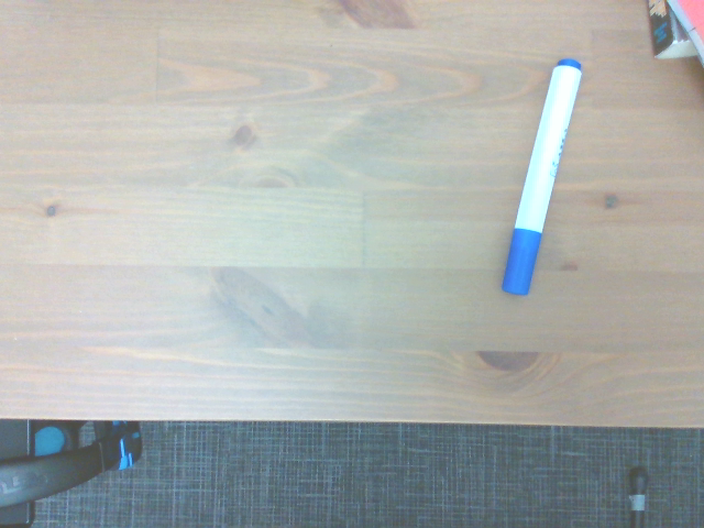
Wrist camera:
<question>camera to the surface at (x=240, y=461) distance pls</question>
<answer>98.4 cm from the camera.</answer>
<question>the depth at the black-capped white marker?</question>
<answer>I don't see a black-capped white marker.</answer>
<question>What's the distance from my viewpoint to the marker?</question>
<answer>Approximately 36.7 cm.</answer>
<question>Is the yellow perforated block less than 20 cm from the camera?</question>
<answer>This image doesn't seem to have a yellow perforated block in it.</answer>
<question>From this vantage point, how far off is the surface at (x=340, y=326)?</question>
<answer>Roughly 36.7 cm.</answer>
